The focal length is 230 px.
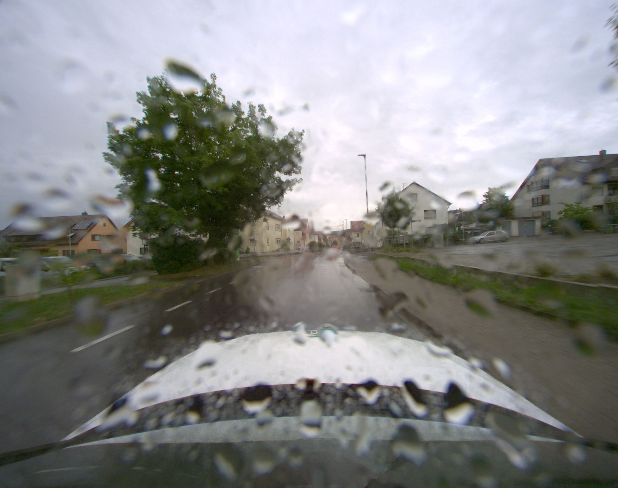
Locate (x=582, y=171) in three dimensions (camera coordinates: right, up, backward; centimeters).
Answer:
(4072, 1066, -3504)

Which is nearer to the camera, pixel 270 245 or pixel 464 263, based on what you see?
pixel 464 263

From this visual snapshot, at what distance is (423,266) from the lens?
977 cm

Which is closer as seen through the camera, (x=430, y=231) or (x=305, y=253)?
(x=430, y=231)

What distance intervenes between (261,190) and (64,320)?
10.2 m

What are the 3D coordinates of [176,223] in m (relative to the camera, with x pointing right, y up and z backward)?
(-6.22, 0.87, -10.49)

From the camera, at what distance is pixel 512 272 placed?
5.87 metres

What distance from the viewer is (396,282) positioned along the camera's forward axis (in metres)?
8.25

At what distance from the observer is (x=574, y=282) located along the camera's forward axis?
4132mm

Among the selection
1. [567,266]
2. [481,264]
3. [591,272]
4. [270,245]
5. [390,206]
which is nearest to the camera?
[591,272]

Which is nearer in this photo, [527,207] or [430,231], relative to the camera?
[430,231]

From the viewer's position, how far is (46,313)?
486cm

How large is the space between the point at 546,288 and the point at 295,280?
7663 millimetres

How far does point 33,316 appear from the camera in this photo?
4.74 m

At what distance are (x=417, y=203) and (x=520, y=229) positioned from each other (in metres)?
15.0

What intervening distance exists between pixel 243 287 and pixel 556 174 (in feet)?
172

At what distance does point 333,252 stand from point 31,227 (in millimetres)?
63056

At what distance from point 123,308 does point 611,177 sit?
5550cm

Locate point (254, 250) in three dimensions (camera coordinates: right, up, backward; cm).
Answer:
(-981, -134, -3888)

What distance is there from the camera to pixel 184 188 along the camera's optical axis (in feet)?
33.2

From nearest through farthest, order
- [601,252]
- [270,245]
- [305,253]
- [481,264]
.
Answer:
[481,264] < [601,252] < [270,245] < [305,253]

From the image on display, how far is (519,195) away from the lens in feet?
148

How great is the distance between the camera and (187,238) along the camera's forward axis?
12928 mm
